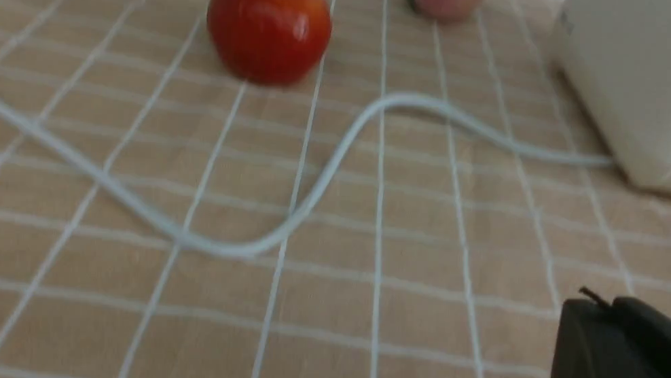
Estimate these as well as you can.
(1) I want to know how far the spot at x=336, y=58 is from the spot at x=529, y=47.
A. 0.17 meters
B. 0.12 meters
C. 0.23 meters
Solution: C
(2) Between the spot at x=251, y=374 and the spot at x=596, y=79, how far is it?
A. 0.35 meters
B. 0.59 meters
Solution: A
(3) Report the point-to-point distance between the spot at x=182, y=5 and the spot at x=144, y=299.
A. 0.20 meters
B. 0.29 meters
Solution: B
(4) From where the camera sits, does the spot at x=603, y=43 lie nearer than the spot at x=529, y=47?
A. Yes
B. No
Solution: A
